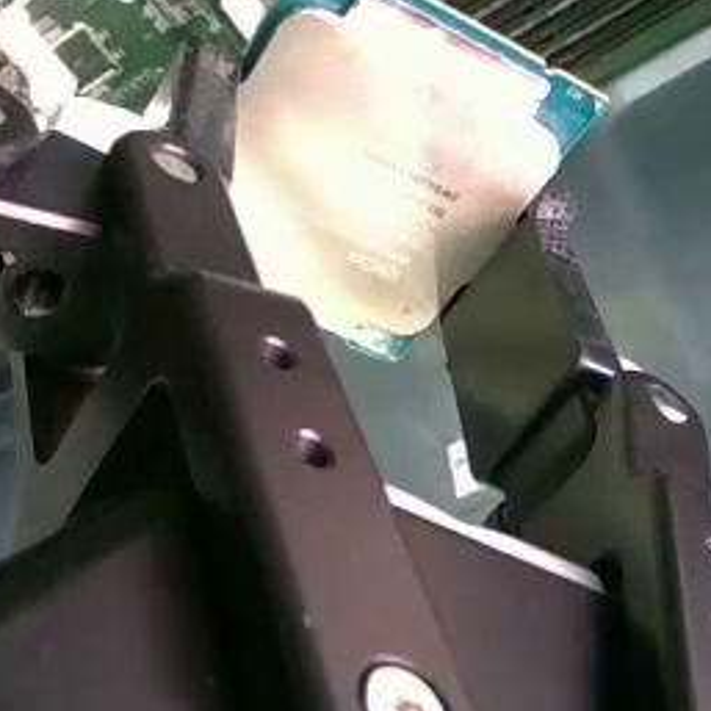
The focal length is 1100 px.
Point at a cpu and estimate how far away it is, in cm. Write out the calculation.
Pixel: (408, 164)
Edges: (239, 81), (505, 234)
Apparent size = sqrt((505 - 239)^2 + (234 - 81)^2) = 307 px
Real size ≈ 4.3 cm
Depth = focal length * real size / apparent size = 1100 * 4.3 / 307 = 15.4 cm
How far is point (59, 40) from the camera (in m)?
0.300
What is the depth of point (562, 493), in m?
0.115
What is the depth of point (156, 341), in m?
0.090
